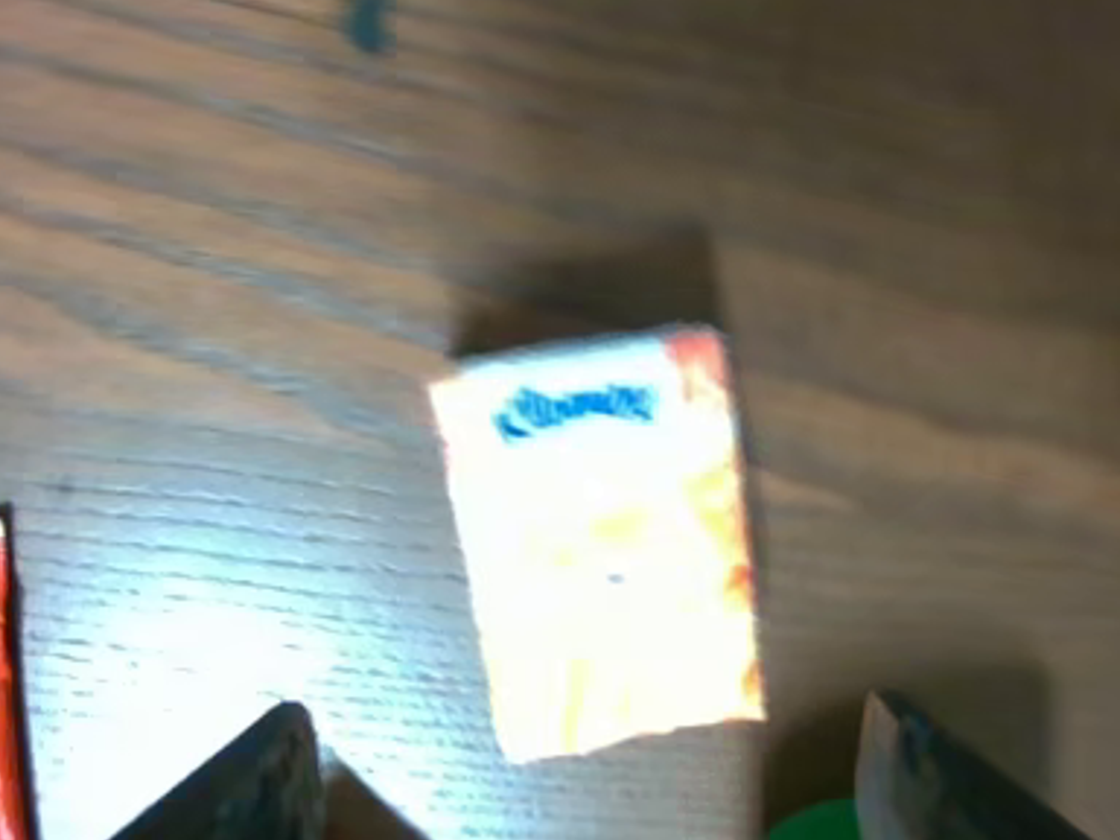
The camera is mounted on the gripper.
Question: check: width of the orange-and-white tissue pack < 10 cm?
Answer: yep

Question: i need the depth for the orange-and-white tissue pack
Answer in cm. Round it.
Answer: 17

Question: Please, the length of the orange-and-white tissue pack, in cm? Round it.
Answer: 7

